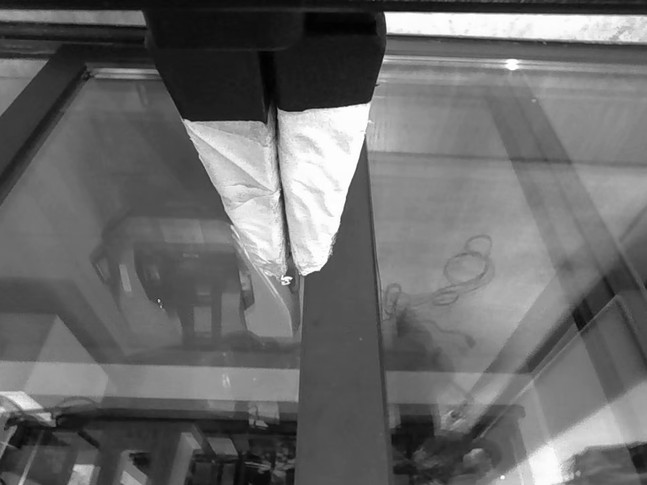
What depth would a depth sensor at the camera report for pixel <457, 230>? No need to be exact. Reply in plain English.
Around 25 inches.
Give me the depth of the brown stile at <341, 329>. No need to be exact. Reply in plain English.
19 inches from the camera.
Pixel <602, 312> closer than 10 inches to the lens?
Nope
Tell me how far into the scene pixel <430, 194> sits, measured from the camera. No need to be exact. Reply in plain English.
27 inches, roughly.
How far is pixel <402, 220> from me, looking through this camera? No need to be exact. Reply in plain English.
It's about 25 inches away.
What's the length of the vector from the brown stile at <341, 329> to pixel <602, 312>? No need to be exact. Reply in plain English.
Straight line: 13 inches.
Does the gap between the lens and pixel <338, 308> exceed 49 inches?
Nope
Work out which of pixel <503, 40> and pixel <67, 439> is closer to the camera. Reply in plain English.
Pixel <67, 439>, I think.
